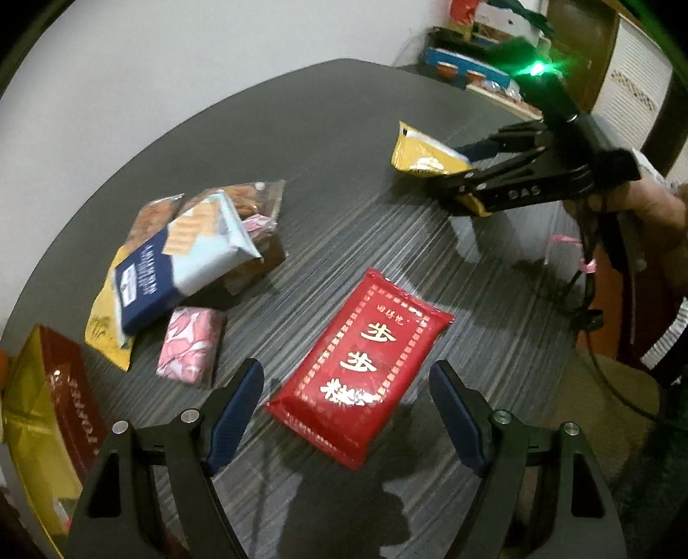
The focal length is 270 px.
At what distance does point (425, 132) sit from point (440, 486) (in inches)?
13.67

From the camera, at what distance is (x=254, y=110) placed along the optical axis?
0.308 m

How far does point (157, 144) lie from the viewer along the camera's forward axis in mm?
291

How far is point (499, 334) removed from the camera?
15.9 centimetres

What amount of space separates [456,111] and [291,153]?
0.278 m

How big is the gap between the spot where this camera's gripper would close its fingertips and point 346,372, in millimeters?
10

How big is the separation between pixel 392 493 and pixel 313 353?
0.309 feet

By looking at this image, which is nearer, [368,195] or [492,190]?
[492,190]

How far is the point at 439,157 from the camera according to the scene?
0.641 feet

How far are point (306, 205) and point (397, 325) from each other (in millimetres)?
125

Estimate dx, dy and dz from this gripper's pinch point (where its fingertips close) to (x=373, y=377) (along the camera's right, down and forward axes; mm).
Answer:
(16, 11, 5)

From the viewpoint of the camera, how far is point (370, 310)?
15.2cm

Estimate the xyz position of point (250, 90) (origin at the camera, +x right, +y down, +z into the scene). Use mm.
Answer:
(-173, -364, 358)

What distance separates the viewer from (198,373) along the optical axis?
12.6 centimetres

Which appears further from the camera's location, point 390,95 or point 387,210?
point 390,95

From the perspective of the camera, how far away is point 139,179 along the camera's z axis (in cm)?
25.0

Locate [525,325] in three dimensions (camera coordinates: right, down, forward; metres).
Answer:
(0.132, 0.025, 0.161)

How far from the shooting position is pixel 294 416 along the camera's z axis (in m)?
0.130

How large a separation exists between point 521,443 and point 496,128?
426mm

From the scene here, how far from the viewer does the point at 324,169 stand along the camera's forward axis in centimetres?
23.2

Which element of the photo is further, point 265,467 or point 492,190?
point 492,190

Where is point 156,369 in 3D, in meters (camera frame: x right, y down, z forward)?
(-0.132, 0.055, 0.146)

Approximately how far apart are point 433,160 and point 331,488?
0.801 ft

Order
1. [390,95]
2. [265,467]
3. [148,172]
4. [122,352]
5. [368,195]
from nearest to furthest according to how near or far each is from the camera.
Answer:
[265,467] < [122,352] < [368,195] < [148,172] < [390,95]

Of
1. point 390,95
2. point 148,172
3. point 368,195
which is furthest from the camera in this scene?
point 390,95

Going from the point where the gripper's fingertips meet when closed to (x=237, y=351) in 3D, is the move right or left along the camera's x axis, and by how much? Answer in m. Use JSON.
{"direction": "left", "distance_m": 0.067}

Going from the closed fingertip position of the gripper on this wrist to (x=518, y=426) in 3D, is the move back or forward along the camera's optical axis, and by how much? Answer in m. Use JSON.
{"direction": "back", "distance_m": 0.067}
